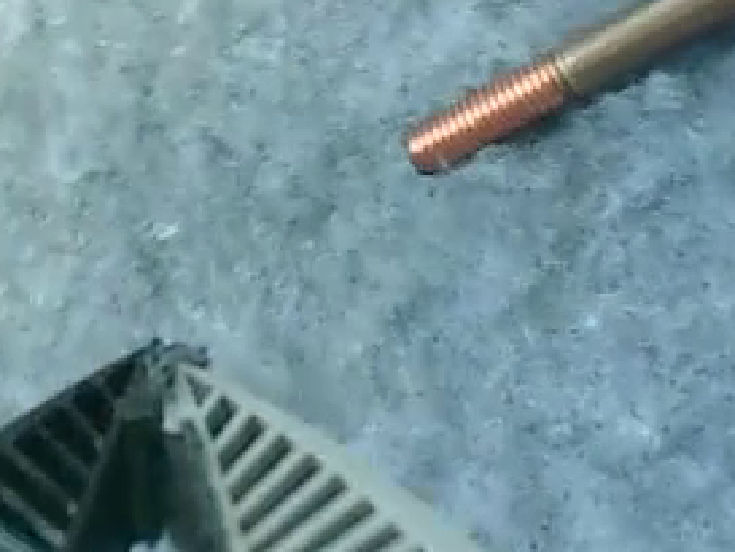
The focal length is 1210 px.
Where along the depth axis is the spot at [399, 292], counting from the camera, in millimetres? The spot at [399, 292] sits about 213 millimetres away.
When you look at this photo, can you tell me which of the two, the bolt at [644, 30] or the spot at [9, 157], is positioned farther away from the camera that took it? The spot at [9, 157] is farther.
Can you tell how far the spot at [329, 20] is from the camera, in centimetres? Roughly 21.1 centimetres from the viewpoint.
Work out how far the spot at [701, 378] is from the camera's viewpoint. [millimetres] About 201 millimetres from the camera.
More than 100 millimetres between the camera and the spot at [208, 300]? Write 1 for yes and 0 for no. 1
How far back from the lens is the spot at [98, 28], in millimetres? Depth: 224 millimetres.
